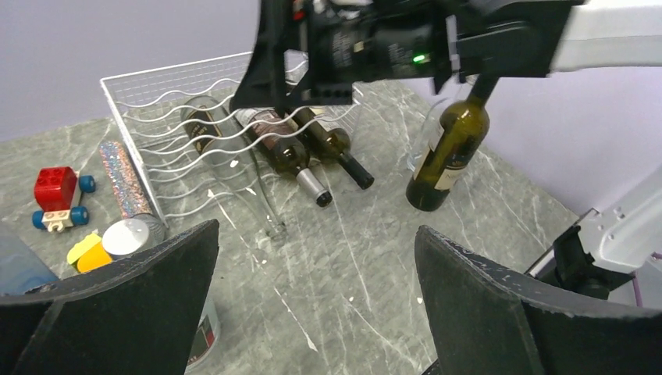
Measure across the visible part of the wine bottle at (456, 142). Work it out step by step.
Physical size: about 6.5 cm
Edges: (438, 131), (473, 153)
Size in the image = sqrt((473 - 438)^2 + (153 - 131)^2) = 41 px
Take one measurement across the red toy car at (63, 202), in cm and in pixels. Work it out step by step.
Physical size: about 9.4 cm
Edges: (62, 230), (66, 166)
Size in the image = sqrt((66 - 62)^2 + (230 - 166)^2) = 64 px
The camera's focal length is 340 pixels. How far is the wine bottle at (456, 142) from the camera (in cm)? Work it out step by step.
Distance = focal length * physical size / size in the image = 340 * 6.5 / 41 = 53.9 cm
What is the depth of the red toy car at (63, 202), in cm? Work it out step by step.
Distance = focal length * physical size / size in the image = 340 * 9.4 / 64 = 49.9 cm
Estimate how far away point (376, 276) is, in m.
0.529
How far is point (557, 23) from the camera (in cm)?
23.0
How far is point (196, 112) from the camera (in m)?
0.580
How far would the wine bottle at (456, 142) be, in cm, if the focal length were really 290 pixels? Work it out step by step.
Distance = focal length * physical size / size in the image = 290 * 6.5 / 41 = 46.0 cm
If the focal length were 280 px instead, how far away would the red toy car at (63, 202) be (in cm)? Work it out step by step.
Distance = focal length * physical size / size in the image = 280 * 9.4 / 64 = 41.1 cm
